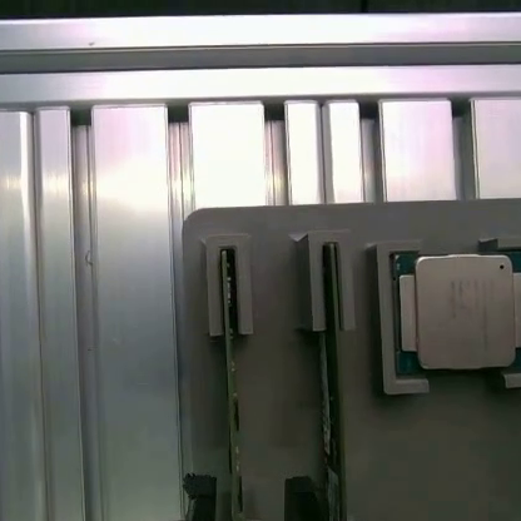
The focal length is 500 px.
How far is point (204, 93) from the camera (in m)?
0.204
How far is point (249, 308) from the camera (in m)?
0.172
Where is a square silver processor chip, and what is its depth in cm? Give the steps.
Location: (462, 291)
Endpoints: (463, 256), (467, 369)
Size in pixels = sqrt((467 - 463)^2 + (369 - 256)^2) = 113 px
True size ≈ 4.2 cm
Depth = focal length * true size / size in pixels = 500 * 4.2 / 113 = 18.6 cm
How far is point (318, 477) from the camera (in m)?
0.192
